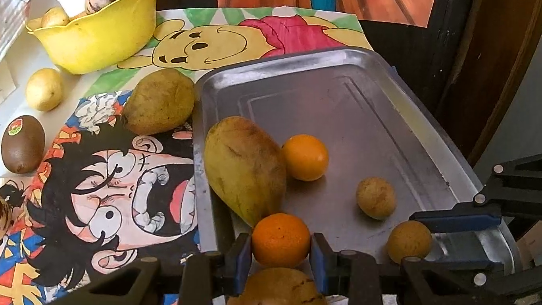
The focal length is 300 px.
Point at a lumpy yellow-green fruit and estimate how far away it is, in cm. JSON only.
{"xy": [245, 168], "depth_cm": 16.9}
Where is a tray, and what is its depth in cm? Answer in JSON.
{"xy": [344, 97], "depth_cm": 27.5}
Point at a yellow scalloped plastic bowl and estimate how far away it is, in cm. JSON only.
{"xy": [98, 39], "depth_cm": 28.2}
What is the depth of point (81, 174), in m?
0.217
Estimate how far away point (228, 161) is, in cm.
17.0
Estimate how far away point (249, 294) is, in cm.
12.6
